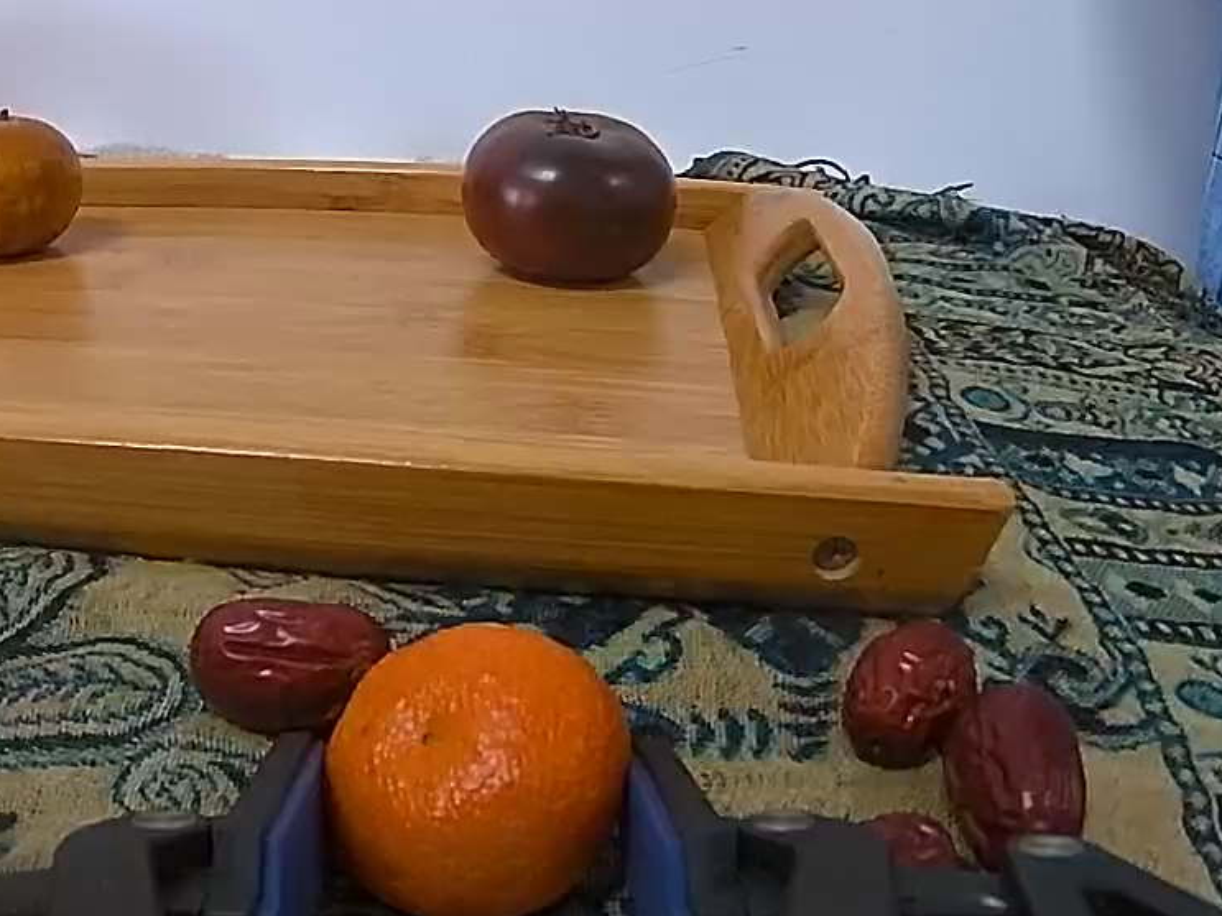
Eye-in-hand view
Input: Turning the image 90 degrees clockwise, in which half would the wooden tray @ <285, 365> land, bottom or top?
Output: top
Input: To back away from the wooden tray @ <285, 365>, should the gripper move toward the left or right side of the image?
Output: right
